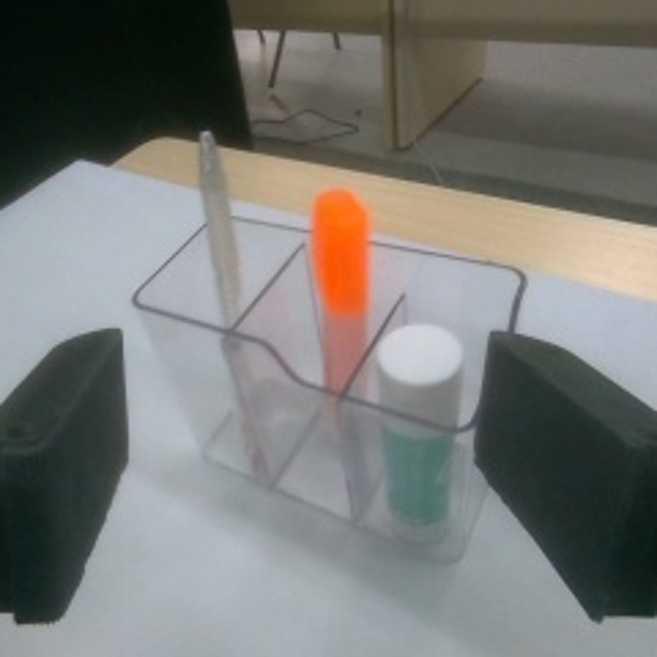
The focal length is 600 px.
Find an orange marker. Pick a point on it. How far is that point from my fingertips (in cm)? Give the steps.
Where the fingertips would meet: pixel (295, 363), depth ≈ 11.2 cm
Orange marker: pixel (340, 231), depth ≈ 20.0 cm
Ahead = object depth − fingertip depth = 20.0 − 11.2 = 8.8 cm
Right of the fingertips ≈ 2.2 cm
Down from the fingertips ≈ -3.9 cm
Total distance = √(ahead² + right² + down²) = √(8.8² + 2.2² + (-3.9)²) = 9.9 cm
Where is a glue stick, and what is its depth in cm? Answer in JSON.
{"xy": [420, 349], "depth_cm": 18.3}
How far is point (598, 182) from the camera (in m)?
1.530
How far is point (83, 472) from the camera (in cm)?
7.7
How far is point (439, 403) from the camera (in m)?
0.178
